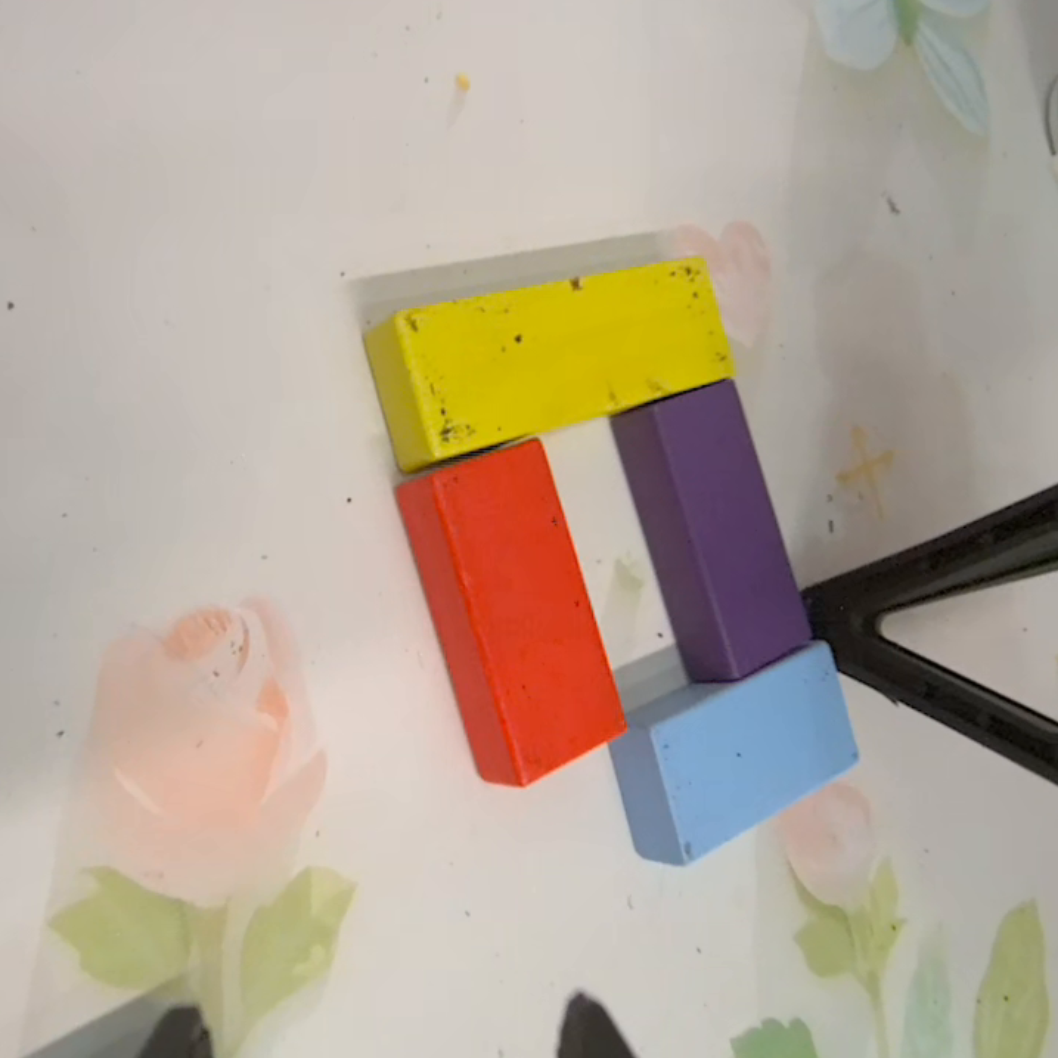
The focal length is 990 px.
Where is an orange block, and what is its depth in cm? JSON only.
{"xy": [487, 529], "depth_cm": 19.6}
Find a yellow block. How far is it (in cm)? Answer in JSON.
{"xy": [517, 363], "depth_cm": 20.8}
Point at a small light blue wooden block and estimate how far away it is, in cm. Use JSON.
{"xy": [734, 750], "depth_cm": 21.8}
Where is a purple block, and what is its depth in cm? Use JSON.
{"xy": [734, 602], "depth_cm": 22.4}
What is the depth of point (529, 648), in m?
0.197
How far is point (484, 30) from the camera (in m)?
0.239
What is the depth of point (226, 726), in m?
0.182
